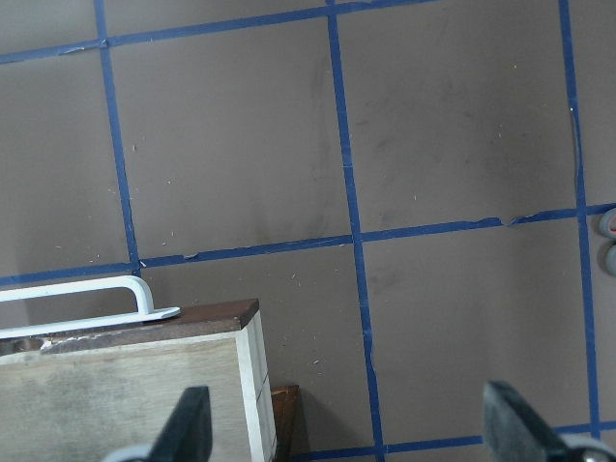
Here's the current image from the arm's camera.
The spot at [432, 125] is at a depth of 18.4 inches.
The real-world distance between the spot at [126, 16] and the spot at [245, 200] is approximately 9.0 inches.
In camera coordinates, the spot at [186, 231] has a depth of 19.1 inches.
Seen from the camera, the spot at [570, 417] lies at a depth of 19.2 inches.
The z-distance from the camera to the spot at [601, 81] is 18.0 inches.
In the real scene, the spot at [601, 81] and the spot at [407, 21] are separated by 8.2 inches, point to point.
